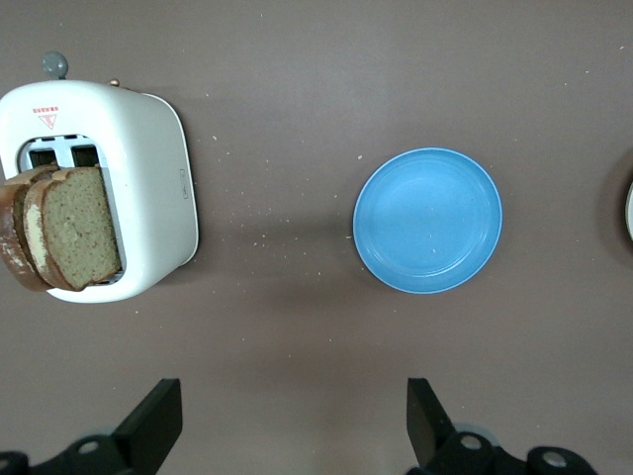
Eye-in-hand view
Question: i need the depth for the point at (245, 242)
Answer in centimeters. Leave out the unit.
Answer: 54.9

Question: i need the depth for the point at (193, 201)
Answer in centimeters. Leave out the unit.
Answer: 51.4

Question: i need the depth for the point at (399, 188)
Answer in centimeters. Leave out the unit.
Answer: 51.9

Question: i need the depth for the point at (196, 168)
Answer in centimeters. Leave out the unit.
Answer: 52.4

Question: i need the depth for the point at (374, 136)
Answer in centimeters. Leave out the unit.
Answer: 50.9

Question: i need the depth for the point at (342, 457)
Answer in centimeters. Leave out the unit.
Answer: 63.7

